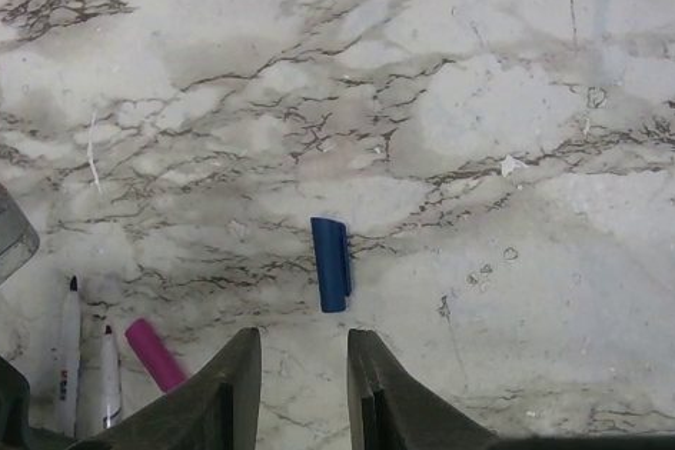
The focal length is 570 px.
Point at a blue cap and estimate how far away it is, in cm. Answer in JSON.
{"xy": [329, 265], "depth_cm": 24.3}
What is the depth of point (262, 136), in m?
0.254
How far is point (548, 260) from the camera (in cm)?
23.5
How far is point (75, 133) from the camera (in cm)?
27.1
